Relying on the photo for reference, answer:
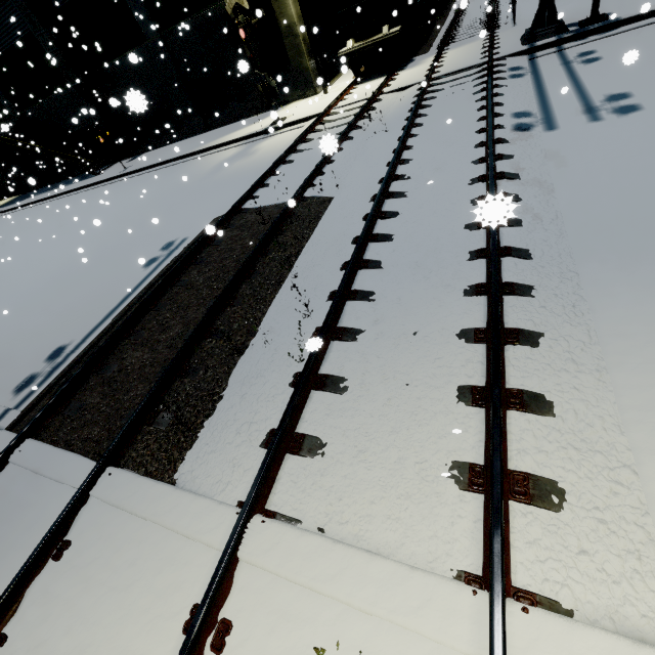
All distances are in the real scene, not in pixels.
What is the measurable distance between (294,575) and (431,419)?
1.82 metres

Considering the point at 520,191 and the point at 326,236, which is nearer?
the point at 520,191

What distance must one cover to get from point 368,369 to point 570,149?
6197 mm

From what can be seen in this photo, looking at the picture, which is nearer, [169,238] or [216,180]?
[169,238]

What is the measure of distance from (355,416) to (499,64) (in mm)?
13173

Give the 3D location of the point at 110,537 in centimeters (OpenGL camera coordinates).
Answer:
(-229, -222, -345)

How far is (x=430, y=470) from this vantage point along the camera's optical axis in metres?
2.96

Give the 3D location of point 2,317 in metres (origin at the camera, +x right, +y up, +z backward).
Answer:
(-10.06, 0.30, -10.14)

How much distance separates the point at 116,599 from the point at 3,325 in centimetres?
1037

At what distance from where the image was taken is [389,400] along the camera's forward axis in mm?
3596

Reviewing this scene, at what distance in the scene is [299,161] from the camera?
433 inches

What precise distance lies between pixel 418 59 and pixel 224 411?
1874 centimetres

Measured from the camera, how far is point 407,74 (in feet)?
46.6

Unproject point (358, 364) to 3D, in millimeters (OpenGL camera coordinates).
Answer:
(389, -466, -4086)

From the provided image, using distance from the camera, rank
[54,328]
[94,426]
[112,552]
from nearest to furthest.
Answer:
1. [112,552]
2. [94,426]
3. [54,328]

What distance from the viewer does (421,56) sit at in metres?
15.9

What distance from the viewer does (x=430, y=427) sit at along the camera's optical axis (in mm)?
3227

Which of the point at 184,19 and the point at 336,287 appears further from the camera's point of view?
the point at 184,19

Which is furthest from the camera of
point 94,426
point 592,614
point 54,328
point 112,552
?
point 54,328

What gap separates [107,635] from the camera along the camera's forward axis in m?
2.83

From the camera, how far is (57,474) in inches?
170

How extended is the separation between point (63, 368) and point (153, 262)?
3.78 metres

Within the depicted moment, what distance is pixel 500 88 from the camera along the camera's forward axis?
939 cm
